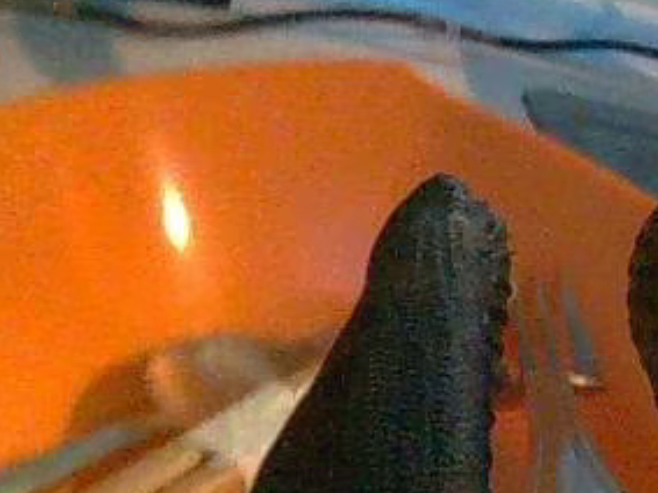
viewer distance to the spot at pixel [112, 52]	0.388 m.
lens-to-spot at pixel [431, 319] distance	0.076 m.
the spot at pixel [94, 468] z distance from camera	0.181 m.
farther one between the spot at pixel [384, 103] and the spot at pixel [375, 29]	The spot at pixel [375, 29].
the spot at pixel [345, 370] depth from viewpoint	0.072 m.
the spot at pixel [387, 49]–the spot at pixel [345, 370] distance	0.393 m.
